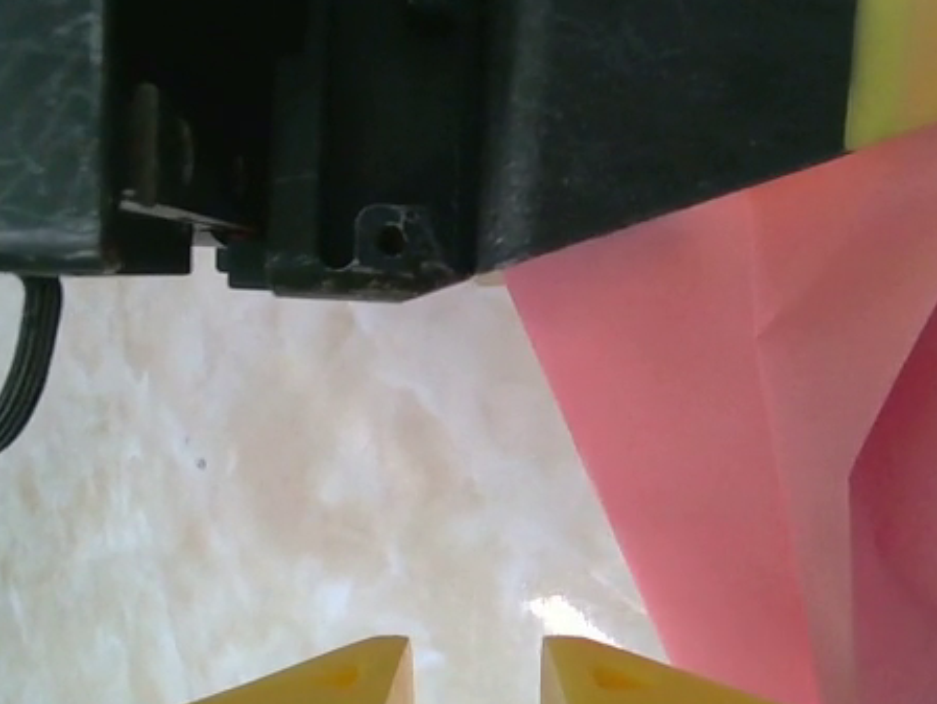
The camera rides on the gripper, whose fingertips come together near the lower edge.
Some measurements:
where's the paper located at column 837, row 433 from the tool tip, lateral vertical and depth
0.053 m to the right, 0.011 m up, 0.035 m forward
